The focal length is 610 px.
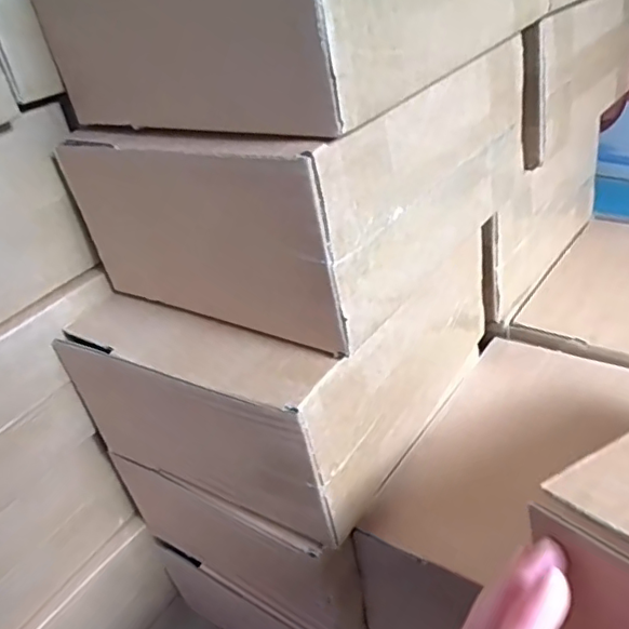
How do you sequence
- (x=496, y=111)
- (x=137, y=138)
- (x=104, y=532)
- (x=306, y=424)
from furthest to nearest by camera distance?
1. (x=104, y=532)
2. (x=496, y=111)
3. (x=137, y=138)
4. (x=306, y=424)

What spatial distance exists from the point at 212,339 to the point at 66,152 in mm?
164

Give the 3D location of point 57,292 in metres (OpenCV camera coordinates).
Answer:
(-0.196, -0.017, 0.466)

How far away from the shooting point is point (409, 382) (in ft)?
1.474

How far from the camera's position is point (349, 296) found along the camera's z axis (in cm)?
34.7

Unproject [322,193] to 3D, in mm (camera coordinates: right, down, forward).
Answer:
(4, -61, 312)

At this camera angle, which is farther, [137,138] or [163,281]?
[163,281]

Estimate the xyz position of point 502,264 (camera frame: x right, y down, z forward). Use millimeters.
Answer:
(169, -45, 550)

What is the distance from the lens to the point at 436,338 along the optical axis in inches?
18.67

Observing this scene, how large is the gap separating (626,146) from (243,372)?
2.048 feet

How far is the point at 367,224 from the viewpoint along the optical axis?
346 mm

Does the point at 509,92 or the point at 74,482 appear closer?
the point at 509,92

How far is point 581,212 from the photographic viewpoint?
0.691m

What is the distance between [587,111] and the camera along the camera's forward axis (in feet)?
2.020

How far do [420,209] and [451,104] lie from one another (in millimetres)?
71

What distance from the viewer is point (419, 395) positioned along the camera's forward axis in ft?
1.544

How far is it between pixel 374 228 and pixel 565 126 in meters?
0.326

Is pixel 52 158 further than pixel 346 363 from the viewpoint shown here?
Yes

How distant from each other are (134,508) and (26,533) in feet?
0.387

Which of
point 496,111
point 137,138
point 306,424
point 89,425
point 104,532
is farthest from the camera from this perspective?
point 104,532

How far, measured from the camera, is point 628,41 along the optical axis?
0.665 m

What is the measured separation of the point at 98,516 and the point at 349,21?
0.475 meters

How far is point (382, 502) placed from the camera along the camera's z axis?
440mm
